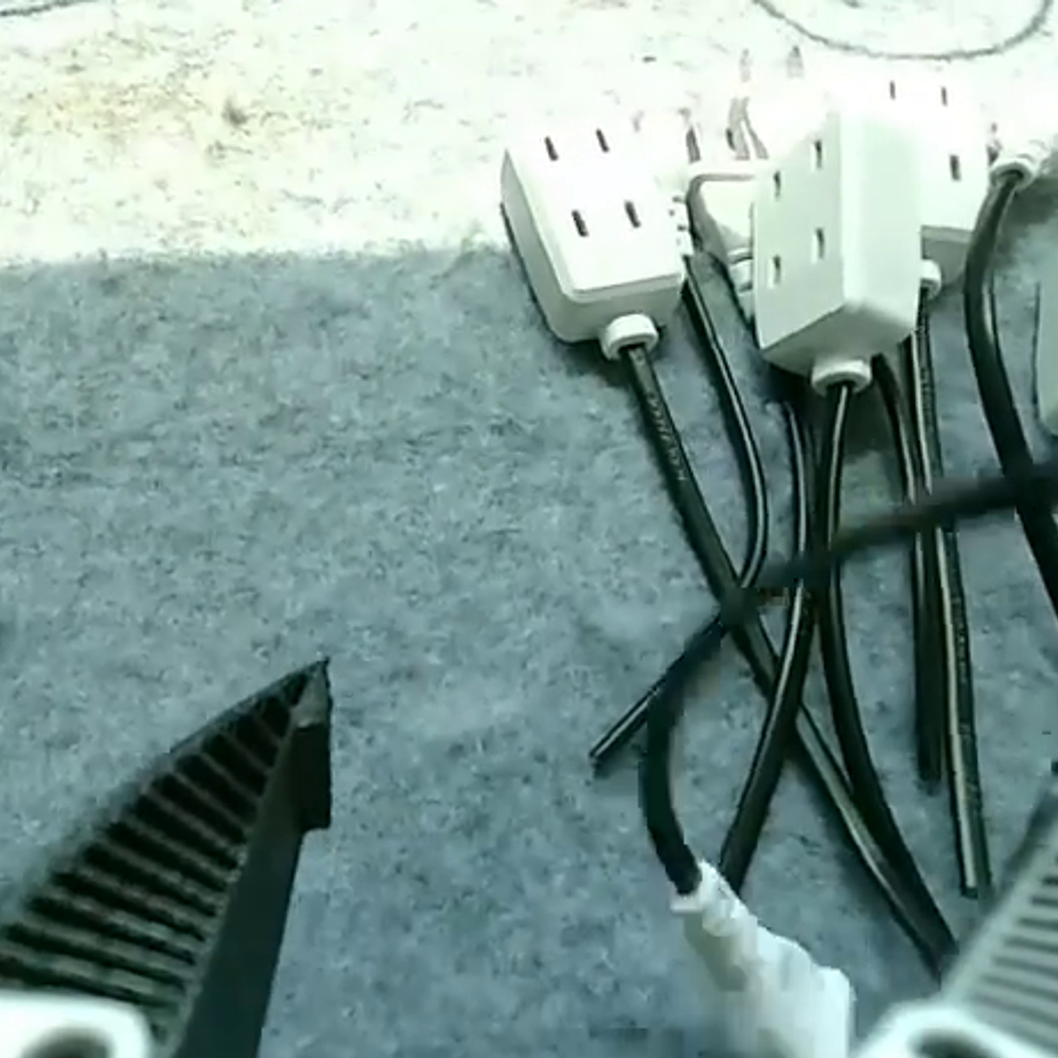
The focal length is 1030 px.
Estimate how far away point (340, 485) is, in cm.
21.4
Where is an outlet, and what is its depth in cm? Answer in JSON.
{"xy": [590, 223], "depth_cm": 22.2}
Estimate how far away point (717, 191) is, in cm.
23.8
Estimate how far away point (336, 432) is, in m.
0.220
